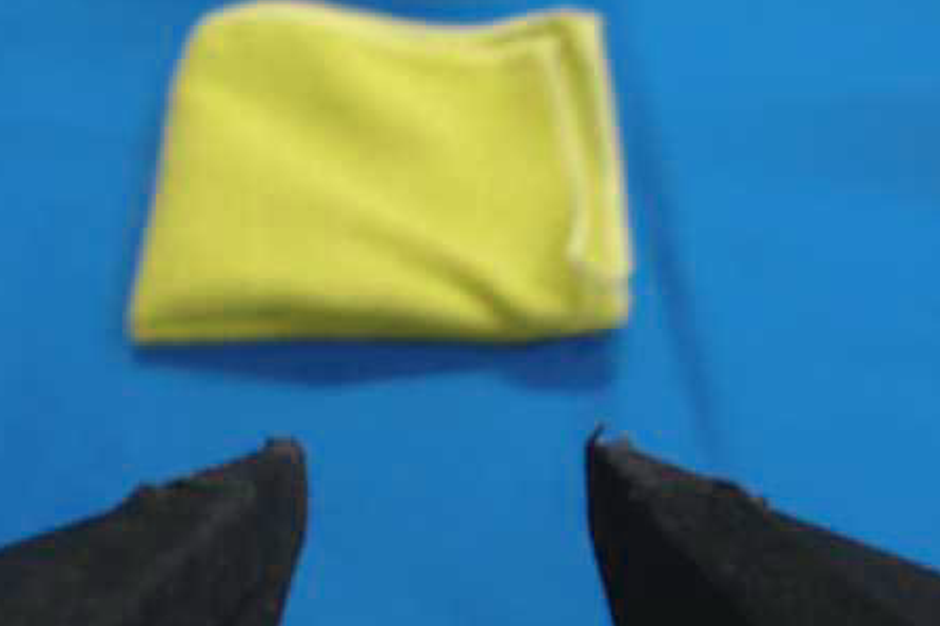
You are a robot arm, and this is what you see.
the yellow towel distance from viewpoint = 17.1 in
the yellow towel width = 5.8 in
